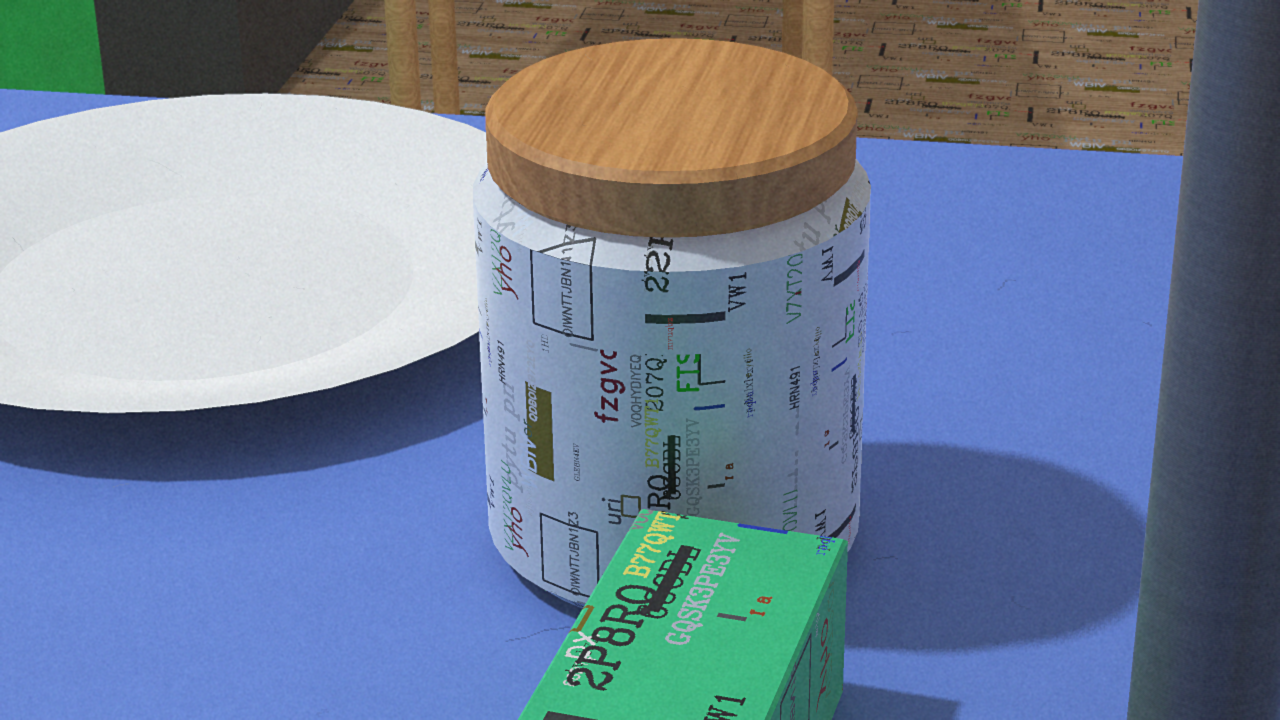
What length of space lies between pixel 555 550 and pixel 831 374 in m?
0.073

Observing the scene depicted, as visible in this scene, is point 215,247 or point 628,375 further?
point 215,247

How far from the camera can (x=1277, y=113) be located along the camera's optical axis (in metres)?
0.304

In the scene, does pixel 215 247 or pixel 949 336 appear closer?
pixel 949 336

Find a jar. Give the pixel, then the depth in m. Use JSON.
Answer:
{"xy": [668, 299], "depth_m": 0.498}

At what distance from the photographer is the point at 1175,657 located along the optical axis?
345mm

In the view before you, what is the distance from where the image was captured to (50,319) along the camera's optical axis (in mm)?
672

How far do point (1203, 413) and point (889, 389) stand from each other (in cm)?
31.2

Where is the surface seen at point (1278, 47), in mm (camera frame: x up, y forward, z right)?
(39, 300, 79)

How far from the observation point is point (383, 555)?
1.869 ft

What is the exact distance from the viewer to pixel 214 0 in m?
2.666

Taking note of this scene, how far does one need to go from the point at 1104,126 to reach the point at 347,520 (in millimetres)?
2232

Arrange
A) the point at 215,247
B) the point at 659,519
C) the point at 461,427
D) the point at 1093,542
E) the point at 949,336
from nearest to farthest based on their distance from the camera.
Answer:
the point at 659,519
the point at 1093,542
the point at 461,427
the point at 949,336
the point at 215,247

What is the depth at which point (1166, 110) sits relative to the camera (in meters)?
2.754

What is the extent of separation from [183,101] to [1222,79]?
518 mm

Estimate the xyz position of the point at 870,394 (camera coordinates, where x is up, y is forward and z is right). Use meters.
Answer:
(-0.009, 0.636, 0.061)

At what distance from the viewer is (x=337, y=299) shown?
2.233ft

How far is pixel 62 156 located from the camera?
29.46 inches
